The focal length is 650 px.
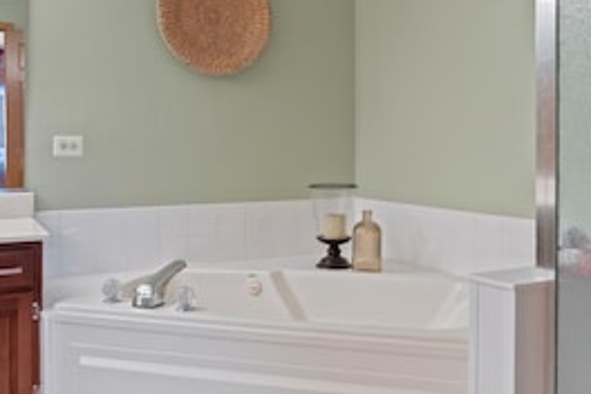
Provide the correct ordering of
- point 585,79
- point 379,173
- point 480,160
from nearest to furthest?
point 585,79 < point 480,160 < point 379,173

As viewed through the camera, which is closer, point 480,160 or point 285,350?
point 285,350

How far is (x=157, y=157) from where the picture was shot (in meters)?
3.23

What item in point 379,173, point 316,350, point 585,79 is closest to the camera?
point 585,79

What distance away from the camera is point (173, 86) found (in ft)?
10.6

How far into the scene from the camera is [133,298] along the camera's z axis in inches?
104

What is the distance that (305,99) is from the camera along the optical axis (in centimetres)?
358

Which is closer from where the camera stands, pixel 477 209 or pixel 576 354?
pixel 576 354

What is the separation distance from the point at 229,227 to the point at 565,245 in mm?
2016

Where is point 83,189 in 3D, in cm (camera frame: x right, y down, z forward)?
(-100, -4, 307)

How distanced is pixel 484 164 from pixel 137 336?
63.7 inches

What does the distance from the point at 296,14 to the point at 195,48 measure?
631 mm

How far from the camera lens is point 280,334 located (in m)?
2.28

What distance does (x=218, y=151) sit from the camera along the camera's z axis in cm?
338

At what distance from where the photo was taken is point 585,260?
163cm

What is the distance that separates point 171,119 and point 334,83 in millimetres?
975

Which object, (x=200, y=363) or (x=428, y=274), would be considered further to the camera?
(x=428, y=274)

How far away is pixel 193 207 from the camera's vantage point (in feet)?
10.9

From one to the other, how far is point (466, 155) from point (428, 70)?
1.61 feet

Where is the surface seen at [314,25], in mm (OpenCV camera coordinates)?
(106, -962, 3568)

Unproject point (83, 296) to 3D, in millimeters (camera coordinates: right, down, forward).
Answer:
(-897, 415, 2787)

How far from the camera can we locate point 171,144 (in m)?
3.26

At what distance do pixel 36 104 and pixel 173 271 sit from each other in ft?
3.25
